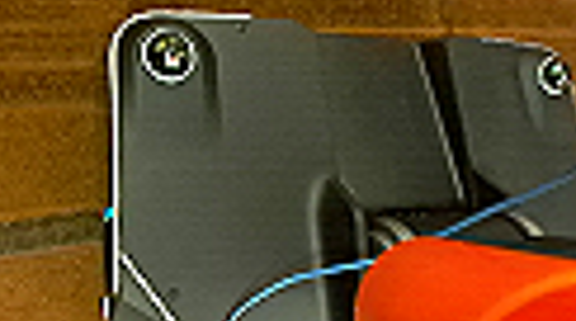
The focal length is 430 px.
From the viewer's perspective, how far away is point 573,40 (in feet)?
3.584

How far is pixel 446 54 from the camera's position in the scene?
57.3 cm

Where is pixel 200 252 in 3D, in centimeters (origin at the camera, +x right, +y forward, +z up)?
(-8.0, 39.6, -8.5)

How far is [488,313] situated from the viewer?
103 millimetres

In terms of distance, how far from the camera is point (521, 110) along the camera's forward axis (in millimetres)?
598

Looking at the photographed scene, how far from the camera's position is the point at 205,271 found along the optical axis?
1.284ft

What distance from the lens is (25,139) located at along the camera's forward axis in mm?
643

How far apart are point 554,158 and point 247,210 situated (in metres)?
0.461

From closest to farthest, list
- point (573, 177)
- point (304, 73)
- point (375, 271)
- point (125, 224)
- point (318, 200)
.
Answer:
1. point (375, 271)
2. point (125, 224)
3. point (318, 200)
4. point (304, 73)
5. point (573, 177)

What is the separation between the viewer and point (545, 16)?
3.499 ft

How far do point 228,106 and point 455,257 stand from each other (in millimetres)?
346

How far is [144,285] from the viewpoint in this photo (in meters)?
0.375

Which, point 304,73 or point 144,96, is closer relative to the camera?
point 144,96

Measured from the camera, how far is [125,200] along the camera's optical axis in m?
0.392

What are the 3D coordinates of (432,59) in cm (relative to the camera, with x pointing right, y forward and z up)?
(19.8, 58.5, 14.0)

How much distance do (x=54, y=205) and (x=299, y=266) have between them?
42.7 centimetres

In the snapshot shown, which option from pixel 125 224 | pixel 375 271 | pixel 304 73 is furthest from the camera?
pixel 304 73

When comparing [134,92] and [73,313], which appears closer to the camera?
[134,92]

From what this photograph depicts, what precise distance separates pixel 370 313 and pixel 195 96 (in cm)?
33.9

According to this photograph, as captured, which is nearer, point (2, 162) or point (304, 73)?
point (304, 73)

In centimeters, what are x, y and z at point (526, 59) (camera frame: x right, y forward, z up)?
(34.9, 61.7, 14.9)

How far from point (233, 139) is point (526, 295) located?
36.4 centimetres

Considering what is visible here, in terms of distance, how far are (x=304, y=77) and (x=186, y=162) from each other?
0.166m
